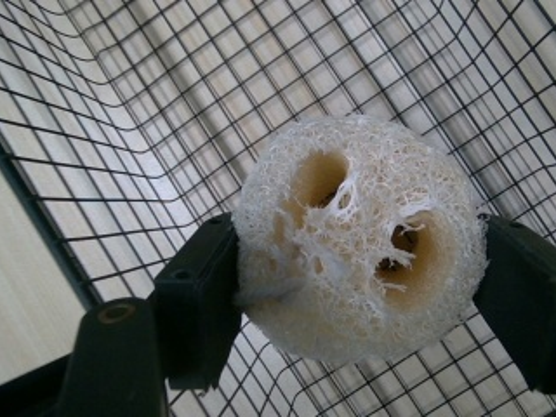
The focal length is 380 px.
is the pale loofah sponge slice located at [362, 263] thinner than 1 in across no
Say the depth of the pale loofah sponge slice located at [362, 263]. 2.9 in
